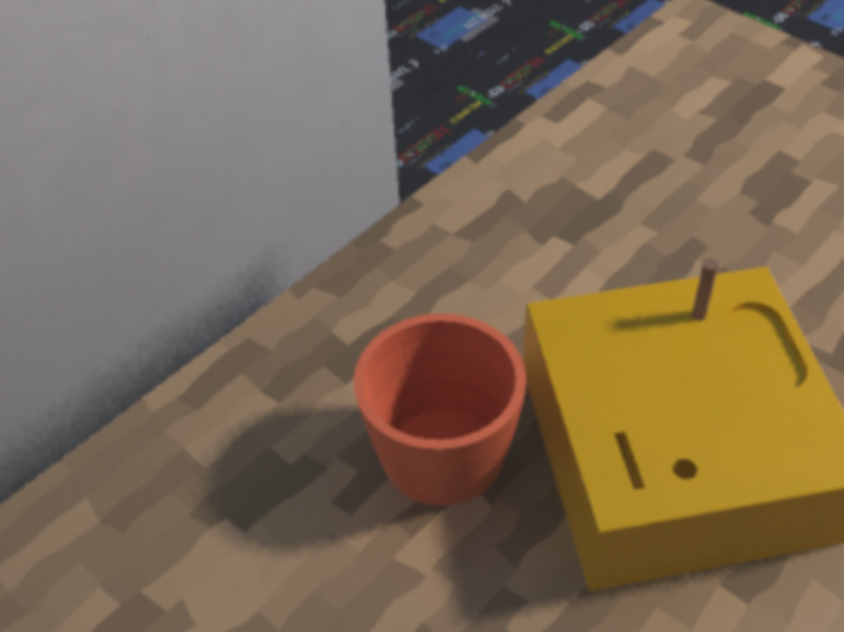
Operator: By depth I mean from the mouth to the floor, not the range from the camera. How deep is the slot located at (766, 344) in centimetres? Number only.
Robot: 0.4
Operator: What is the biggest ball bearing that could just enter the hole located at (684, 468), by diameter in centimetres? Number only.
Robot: 1.0
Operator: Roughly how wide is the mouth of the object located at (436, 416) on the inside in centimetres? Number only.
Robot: 6.2
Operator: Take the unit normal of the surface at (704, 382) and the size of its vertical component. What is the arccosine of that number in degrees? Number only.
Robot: 0
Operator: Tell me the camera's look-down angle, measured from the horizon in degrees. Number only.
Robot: 48
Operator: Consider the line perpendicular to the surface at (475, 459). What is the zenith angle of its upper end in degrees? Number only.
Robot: 82
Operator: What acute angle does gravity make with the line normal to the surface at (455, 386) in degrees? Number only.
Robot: 80
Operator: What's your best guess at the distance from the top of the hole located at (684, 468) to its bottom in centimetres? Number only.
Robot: 0.8
